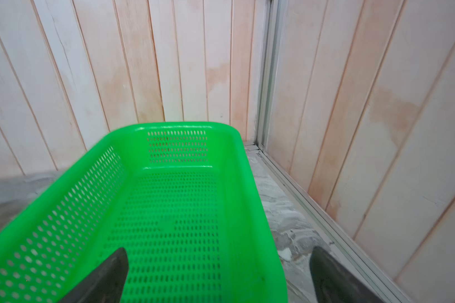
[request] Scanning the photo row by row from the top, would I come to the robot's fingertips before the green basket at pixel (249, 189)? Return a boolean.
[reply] False.
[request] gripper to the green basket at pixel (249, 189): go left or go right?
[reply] For the green basket at pixel (249, 189), it's right.
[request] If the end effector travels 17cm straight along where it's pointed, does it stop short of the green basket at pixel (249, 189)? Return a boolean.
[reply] false
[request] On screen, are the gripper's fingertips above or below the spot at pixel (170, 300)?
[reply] In the image, the gripper's fingertips are above the spot at pixel (170, 300).
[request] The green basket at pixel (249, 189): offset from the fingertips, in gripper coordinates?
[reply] Move 3.3cm to the right, 5.3cm down and 12.3cm forward.
